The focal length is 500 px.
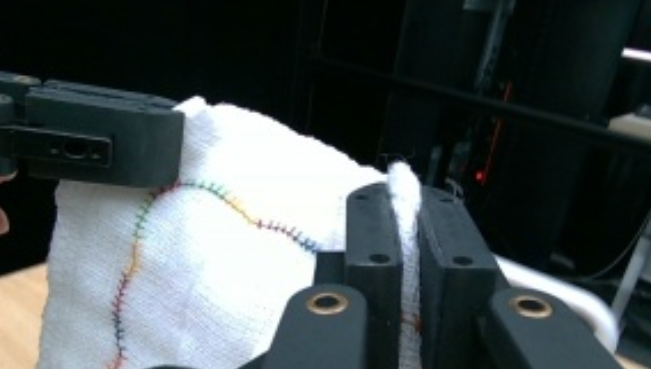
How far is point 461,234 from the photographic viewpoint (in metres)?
0.088

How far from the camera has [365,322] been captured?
0.066m

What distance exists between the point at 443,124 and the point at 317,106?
1.556 feet

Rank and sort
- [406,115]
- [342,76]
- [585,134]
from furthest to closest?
[406,115], [342,76], [585,134]

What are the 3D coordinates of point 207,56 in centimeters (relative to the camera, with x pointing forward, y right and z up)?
(135.2, -30.8, 33.6)

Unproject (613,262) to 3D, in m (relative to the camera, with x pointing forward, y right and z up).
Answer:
(1.790, 1.086, -0.293)

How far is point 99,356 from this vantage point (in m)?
0.140

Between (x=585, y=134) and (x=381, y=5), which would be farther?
(x=381, y=5)

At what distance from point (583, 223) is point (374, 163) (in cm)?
89.5

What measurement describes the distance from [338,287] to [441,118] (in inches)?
66.84

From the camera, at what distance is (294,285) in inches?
4.46

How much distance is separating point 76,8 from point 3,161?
44.20 inches

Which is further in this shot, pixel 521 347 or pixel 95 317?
pixel 95 317

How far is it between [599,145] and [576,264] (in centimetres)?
107.9

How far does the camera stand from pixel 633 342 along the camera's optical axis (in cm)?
152.5

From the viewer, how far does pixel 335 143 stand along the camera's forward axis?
5.550ft

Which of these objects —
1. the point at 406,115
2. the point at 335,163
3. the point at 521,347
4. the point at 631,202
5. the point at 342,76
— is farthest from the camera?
the point at 631,202

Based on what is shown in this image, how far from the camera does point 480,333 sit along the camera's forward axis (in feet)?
0.244

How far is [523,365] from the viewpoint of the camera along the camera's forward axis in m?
0.057

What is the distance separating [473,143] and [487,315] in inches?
79.59

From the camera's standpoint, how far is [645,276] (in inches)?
57.95

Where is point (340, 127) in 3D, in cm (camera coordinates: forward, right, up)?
(166.4, 5.2, 18.8)
